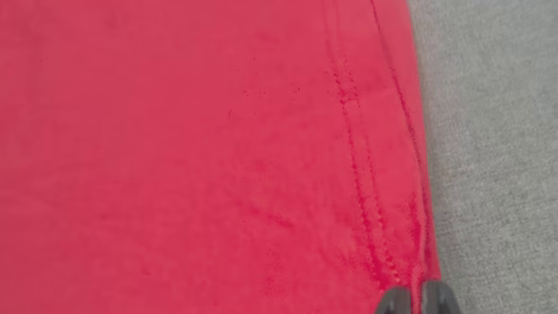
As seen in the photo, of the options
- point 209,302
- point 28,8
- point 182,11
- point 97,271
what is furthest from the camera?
point 28,8

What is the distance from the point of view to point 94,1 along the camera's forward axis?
0.237 m

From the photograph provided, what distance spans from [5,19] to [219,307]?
0.181 m

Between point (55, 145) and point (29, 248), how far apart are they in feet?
0.131

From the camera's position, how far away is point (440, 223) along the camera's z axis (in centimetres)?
12.3

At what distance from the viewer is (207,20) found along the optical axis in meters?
0.205

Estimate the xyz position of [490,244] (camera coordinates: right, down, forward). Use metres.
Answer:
(0.054, 0.022, 0.114)

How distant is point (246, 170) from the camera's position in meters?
0.164

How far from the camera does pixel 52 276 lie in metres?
0.175

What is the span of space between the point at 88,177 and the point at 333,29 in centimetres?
10.0

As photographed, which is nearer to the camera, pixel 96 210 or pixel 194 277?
pixel 194 277

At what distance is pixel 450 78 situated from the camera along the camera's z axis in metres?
0.145

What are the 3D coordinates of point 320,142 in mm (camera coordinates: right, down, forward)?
(13, -5, 156)

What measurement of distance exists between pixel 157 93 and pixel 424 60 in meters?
0.099

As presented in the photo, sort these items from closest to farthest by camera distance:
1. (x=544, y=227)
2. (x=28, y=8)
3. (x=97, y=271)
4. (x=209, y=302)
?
1. (x=544, y=227)
2. (x=209, y=302)
3. (x=97, y=271)
4. (x=28, y=8)

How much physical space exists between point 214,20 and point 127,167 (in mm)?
64

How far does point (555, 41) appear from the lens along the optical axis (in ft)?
0.446

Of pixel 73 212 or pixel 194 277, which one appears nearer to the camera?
pixel 194 277

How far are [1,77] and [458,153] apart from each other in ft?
0.633

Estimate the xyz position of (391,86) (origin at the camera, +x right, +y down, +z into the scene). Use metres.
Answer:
(0.035, -0.023, 0.152)

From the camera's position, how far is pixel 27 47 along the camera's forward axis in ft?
0.786

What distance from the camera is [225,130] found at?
0.176 meters
